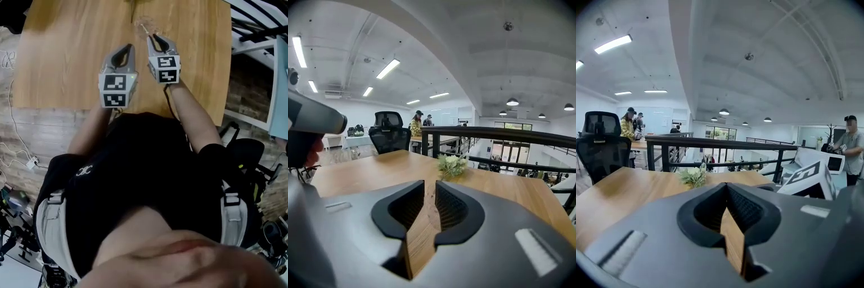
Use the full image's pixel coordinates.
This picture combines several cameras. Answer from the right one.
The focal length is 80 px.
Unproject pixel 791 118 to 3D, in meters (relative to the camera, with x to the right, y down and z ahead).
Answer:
(4.892, -1.783, 4.583)

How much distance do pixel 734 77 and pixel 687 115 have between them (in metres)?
3.28

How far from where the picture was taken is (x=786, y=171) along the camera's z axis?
0.89 metres

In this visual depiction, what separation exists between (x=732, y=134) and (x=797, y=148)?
6233 millimetres

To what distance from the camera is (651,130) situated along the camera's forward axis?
4.09 metres

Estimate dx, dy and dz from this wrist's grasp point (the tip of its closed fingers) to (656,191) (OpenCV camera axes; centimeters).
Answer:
(-36.6, 20.3, 26.1)

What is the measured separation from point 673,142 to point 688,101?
2.79 meters

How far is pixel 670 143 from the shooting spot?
67.2cm

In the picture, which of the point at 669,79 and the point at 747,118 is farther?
the point at 747,118

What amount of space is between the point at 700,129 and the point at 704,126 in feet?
1.18

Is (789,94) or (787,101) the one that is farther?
(787,101)

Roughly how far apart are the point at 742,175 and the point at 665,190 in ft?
1.83

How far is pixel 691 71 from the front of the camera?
1.34m

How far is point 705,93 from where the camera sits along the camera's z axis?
4954 millimetres

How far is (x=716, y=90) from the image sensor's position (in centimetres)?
454.7

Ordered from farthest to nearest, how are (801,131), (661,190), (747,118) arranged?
(747,118), (801,131), (661,190)

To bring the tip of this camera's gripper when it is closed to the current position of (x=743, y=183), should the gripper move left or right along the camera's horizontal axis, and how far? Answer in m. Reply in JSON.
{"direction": "right", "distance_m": 0.148}

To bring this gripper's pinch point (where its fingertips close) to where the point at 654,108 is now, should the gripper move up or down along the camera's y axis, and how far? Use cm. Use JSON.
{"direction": "up", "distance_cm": 206.0}

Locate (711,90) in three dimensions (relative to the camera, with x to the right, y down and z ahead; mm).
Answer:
(-531, -3171, 4577)

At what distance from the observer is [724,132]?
7.03 m

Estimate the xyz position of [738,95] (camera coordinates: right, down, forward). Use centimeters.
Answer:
(110.3, -305.7, 477.7)

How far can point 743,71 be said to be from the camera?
273.3 centimetres

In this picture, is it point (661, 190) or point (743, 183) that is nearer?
point (661, 190)

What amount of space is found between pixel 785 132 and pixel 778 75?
13.726 ft

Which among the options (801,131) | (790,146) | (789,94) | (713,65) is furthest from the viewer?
(801,131)

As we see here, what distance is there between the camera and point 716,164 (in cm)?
83.8

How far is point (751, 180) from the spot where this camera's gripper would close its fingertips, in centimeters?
58.7
